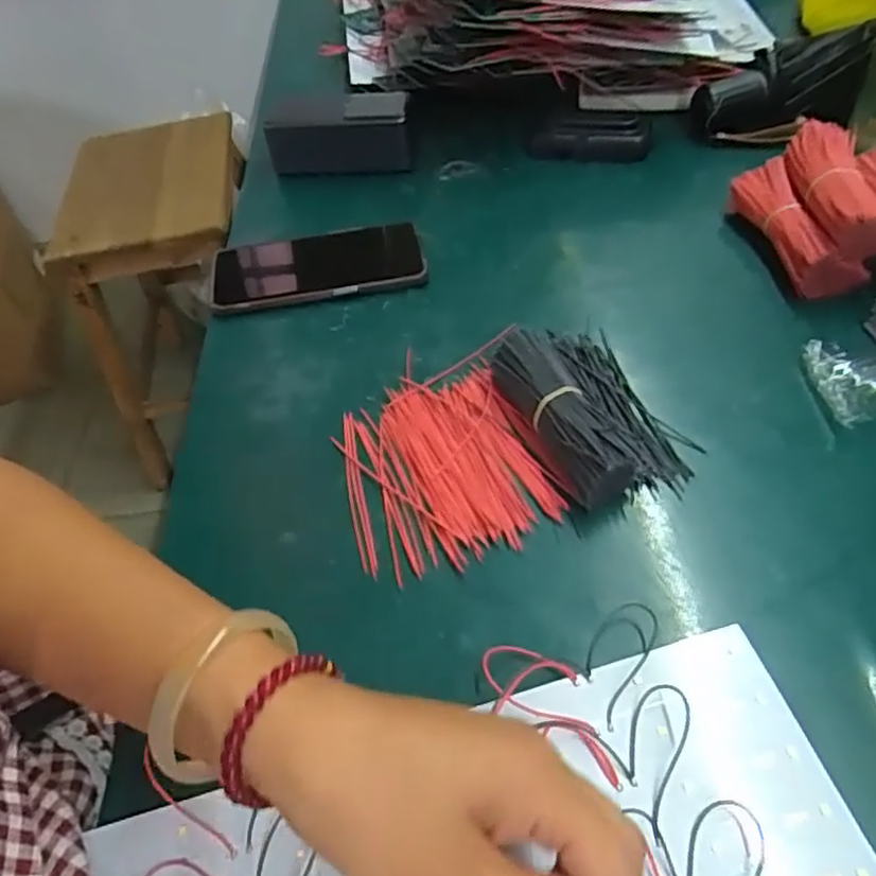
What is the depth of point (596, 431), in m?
0.389
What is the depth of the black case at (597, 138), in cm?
61.0
